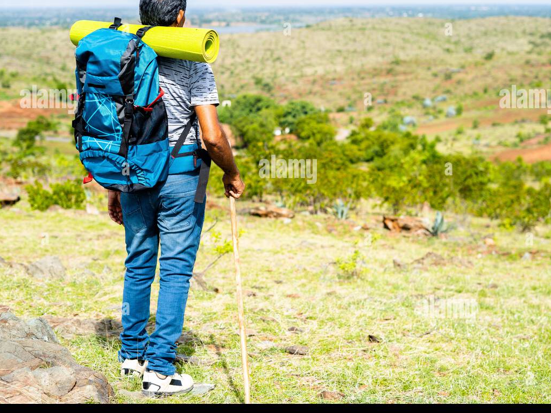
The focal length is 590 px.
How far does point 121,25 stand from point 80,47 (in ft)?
0.88

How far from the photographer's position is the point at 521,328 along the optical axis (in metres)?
4.22

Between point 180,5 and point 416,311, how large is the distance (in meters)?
2.87

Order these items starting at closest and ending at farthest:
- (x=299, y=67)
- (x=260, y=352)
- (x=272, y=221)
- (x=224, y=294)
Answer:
(x=260, y=352) < (x=224, y=294) < (x=272, y=221) < (x=299, y=67)

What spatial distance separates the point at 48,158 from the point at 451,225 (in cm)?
1117

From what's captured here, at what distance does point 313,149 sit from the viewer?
39.2ft

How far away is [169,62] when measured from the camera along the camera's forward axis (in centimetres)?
249

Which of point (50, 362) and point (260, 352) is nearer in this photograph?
point (50, 362)

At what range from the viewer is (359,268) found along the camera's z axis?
5.87 metres

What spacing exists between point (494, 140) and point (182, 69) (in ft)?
96.2

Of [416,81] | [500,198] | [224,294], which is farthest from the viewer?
[416,81]

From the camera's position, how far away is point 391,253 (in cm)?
706

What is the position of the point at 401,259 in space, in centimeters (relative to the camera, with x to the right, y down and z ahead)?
(143, 60, 670)

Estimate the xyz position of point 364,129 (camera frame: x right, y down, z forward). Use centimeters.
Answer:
(406, -354, 2709)

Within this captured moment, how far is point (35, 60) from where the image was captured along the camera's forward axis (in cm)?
6284

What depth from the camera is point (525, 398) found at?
2.93 meters

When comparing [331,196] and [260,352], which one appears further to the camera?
[331,196]

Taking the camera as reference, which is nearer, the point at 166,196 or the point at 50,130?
the point at 166,196

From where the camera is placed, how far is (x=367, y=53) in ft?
230

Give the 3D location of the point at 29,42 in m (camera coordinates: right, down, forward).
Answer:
(-30.46, -20.33, 73.89)

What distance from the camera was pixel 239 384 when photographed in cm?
294

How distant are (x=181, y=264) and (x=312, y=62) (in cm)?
6482

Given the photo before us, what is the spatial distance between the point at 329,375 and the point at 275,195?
8.25m
